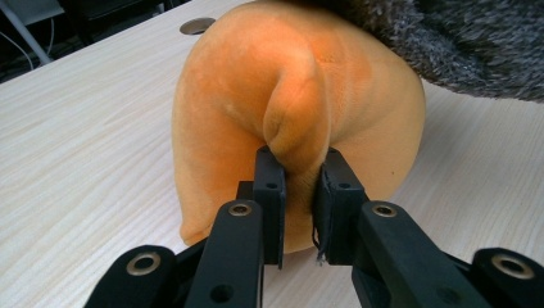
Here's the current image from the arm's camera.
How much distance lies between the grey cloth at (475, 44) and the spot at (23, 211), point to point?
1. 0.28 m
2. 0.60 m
1
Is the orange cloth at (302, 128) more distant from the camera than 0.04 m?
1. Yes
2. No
1
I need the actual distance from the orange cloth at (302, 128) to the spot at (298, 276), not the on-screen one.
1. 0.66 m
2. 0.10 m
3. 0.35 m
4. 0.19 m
2
